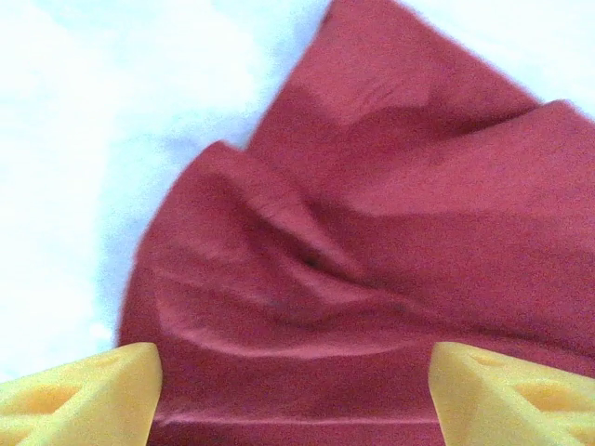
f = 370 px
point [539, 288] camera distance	0.136 metres.
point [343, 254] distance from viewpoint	0.116 metres.
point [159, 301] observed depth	0.106 metres.
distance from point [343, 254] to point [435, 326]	0.047 metres.
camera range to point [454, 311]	0.131 metres.
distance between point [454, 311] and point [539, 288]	0.036 metres.
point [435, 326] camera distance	0.130 metres.
